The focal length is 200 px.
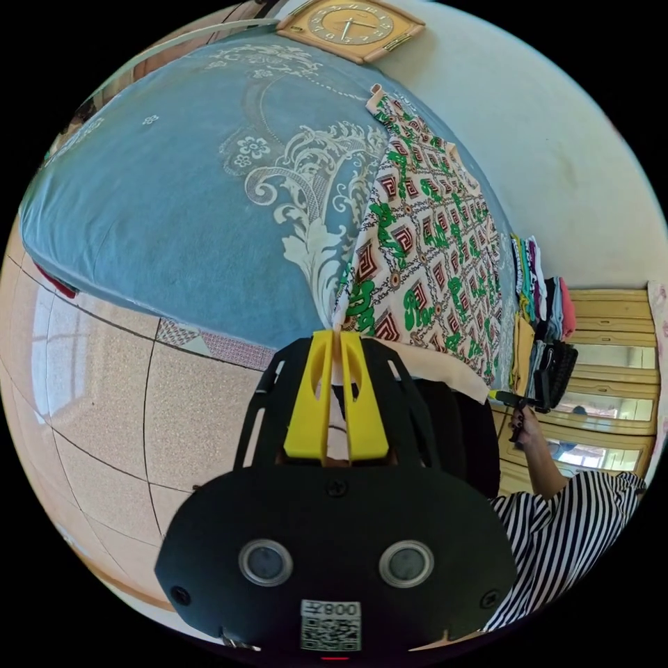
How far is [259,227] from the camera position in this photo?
157 mm

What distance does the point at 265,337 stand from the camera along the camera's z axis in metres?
0.178

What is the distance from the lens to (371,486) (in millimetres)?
46

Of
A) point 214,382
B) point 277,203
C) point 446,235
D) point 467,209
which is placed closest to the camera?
point 277,203

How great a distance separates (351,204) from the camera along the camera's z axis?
20.5cm

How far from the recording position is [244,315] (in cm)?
16.2

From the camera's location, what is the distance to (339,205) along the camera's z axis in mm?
198

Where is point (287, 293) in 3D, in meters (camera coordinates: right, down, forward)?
(-0.046, -0.042, 0.175)

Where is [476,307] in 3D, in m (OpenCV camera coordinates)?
(0.324, -0.071, 0.381)

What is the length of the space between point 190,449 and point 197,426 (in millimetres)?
104

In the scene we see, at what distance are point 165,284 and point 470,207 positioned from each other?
680 mm

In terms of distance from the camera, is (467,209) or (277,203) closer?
(277,203)

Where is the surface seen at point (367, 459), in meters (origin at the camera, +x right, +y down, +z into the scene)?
(0.011, 0.043, 0.061)

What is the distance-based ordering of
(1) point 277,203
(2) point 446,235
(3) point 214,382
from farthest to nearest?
(3) point 214,382 > (2) point 446,235 > (1) point 277,203

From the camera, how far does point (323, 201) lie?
18.8 centimetres

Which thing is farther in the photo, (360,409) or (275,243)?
(275,243)

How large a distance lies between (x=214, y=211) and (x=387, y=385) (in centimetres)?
19.7

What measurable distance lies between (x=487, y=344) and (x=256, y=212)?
21.65 inches

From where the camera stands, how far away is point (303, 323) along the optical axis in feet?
0.611

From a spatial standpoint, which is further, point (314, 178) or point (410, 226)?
point (410, 226)

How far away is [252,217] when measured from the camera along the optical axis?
152 millimetres

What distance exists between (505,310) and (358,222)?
0.718 m

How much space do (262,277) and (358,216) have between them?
138 millimetres
